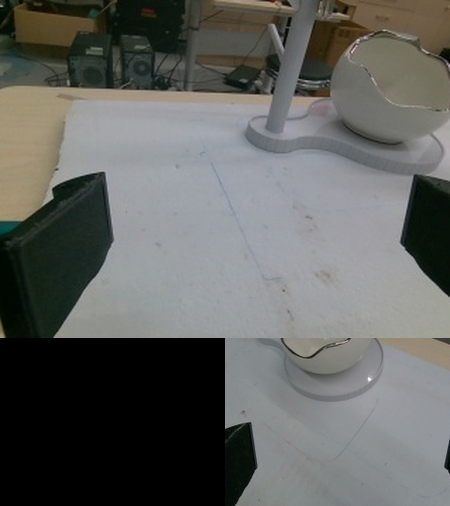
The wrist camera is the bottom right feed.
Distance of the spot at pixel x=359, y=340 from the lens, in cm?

26.2 centimetres

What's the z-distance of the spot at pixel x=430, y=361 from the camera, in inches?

14.6 inches

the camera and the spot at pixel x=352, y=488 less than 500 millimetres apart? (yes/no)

yes

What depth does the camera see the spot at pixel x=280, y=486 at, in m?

0.259 metres

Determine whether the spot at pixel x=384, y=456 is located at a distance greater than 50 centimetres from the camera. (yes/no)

no

